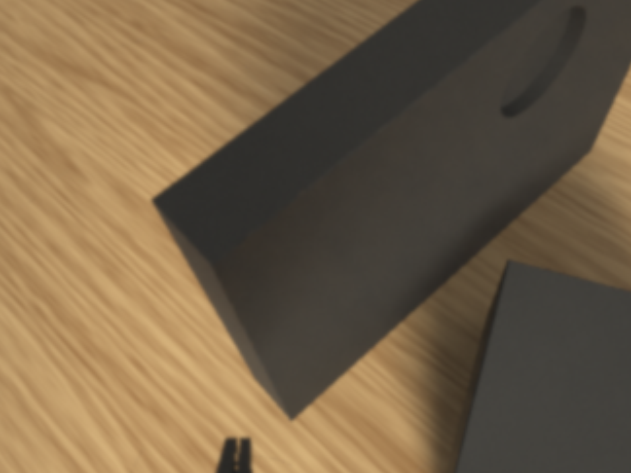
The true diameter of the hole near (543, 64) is 0.041 metres.
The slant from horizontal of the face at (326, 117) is 0°.
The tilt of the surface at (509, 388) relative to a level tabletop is 0°.
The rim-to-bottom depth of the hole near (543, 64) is 0.006 metres.
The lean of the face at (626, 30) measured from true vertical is 0°.
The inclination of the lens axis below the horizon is 60°.
